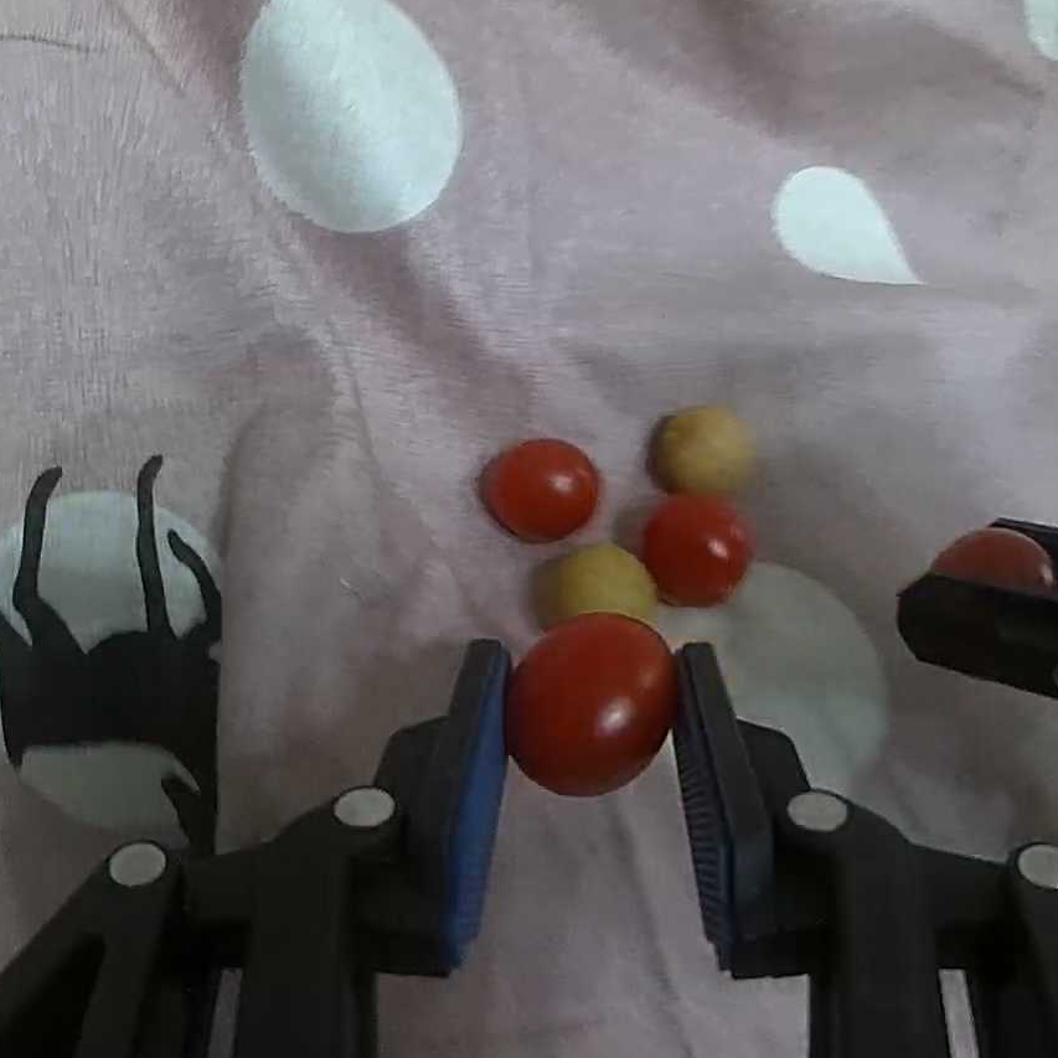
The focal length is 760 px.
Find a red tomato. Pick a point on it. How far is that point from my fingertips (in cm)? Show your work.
Where the fingertips would meet: pixel (597, 673), depth ≈ 13.1 cm
Red tomato: pixel (594, 685), depth ≈ 10.7 cm
Ahead = object depth - fingertip depth = 10.7 - 13.1 = -2.4 cm
Right of the fingertips ≈ 0.0 cm
Down from the fingertips ≈ -0.4 cm
Total distance = √(ahead² + right² + down²) = √((-2.4)² + 0.0² + (-0.4)²) = 2.4 cm
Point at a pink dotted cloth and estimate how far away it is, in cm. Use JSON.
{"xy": [304, 92], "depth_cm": 16.4}
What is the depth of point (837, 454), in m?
0.233
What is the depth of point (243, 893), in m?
0.067
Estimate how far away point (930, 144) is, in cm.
28.9
